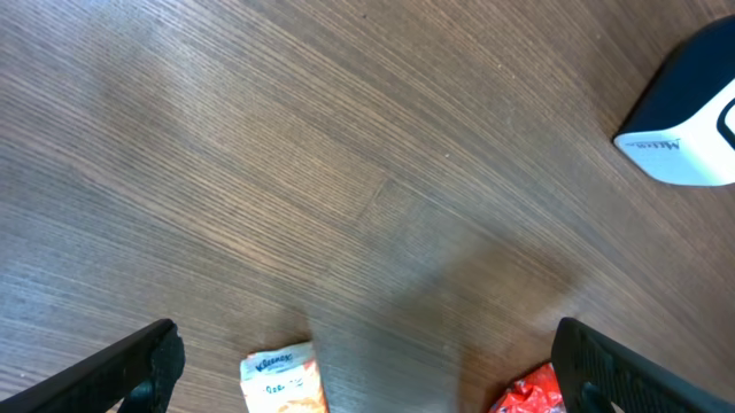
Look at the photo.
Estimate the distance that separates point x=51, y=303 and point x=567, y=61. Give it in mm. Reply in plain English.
The direct distance between point x=51, y=303 and point x=567, y=61 works out to 387 millimeters.
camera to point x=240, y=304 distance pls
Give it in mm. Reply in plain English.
The distance from the camera to point x=240, y=304 is 256 millimeters.
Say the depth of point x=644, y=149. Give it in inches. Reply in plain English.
The camera sees point x=644, y=149 at a depth of 11.7 inches.
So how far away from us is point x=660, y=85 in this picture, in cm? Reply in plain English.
In camera coordinates, point x=660, y=85 has a depth of 29.6 centimeters.
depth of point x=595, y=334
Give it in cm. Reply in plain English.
From the viewpoint of this photo, point x=595, y=334 is 8.1 centimeters away.
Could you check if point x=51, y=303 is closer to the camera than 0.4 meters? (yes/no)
Yes
